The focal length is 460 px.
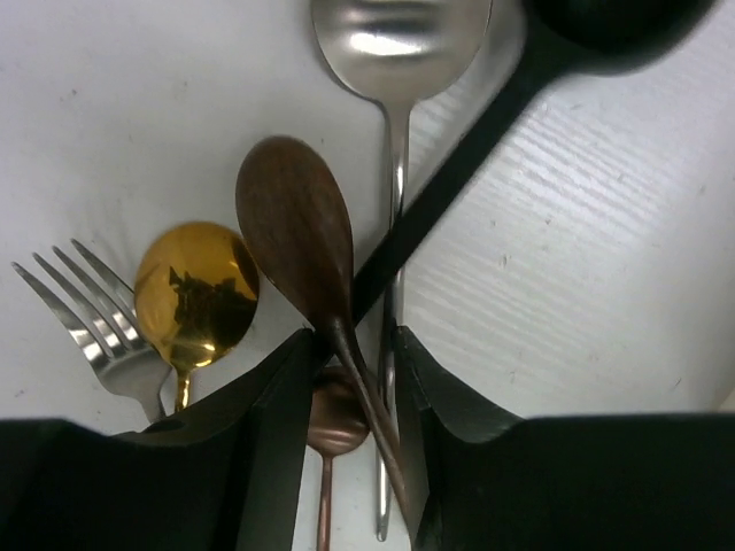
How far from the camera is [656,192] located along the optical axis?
0.147m

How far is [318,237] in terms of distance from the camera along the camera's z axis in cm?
12.3

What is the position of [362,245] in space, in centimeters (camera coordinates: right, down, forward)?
(-0.2, -1.1, 15.0)

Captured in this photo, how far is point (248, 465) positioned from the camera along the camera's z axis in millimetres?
68

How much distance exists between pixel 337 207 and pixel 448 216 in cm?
4.1

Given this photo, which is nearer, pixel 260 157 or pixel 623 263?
pixel 260 157

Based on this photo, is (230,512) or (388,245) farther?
(388,245)

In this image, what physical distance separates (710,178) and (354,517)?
0.177 meters

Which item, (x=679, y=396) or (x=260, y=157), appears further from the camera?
(x=679, y=396)

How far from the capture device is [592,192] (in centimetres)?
14.7

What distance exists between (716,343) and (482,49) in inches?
5.18

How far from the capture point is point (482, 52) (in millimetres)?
135

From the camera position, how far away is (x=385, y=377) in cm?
16.0

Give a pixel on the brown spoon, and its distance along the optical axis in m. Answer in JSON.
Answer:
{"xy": [301, 234], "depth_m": 0.123}

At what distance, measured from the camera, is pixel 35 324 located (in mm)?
158

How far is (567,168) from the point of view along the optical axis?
145 mm

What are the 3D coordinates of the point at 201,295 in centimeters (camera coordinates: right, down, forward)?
(-5.5, 0.5, 14.8)
